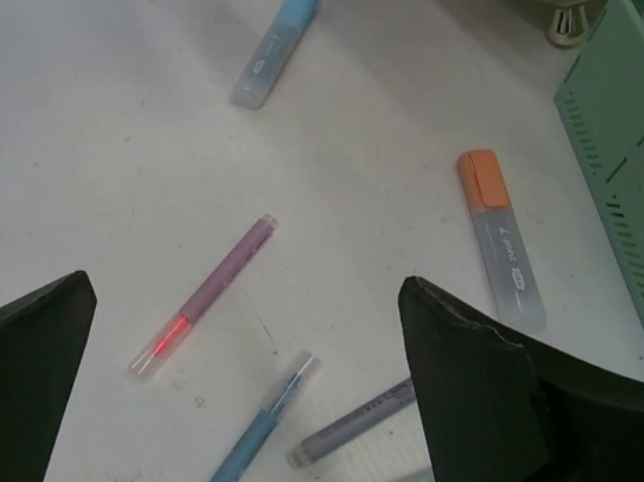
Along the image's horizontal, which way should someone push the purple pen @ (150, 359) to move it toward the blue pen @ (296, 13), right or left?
Right.
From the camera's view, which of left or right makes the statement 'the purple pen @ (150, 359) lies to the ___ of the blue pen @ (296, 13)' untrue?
Right.
